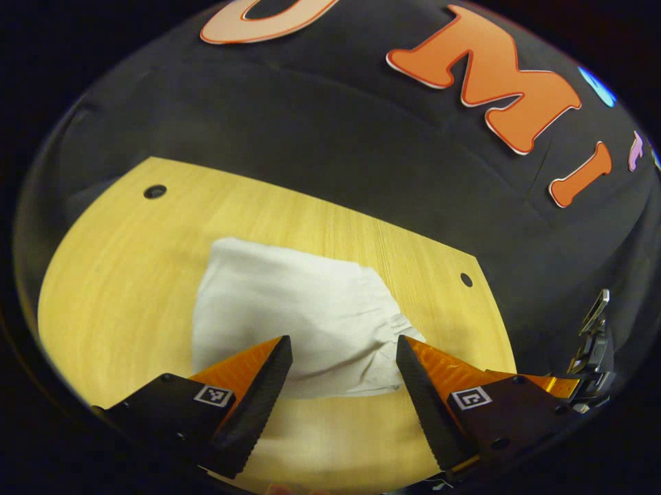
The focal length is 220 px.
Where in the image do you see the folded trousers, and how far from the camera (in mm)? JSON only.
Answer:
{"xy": [298, 316], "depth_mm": 284}

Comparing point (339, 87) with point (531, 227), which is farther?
point (531, 227)

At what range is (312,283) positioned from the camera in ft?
1.076

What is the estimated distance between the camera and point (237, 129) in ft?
1.129

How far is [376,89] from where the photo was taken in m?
0.266

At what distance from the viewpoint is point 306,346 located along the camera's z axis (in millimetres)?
254

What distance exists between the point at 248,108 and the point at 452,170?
16.69 inches

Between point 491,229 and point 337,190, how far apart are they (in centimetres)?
45.0

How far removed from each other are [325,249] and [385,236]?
17.5cm

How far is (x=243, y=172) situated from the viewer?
43.7 cm

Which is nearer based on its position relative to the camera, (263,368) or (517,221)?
(263,368)

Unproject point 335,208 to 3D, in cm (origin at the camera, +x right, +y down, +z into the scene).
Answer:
(1.1, -10.1, 49.6)

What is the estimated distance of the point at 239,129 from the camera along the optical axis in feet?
1.130

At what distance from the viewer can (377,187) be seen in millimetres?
452

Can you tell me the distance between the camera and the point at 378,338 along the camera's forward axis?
0.914 ft

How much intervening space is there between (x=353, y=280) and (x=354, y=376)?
17.4cm

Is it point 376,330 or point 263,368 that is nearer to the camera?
point 263,368

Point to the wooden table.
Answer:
(126,275)

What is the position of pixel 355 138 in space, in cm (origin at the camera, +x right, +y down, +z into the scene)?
(4.2, -22.7, 35.5)
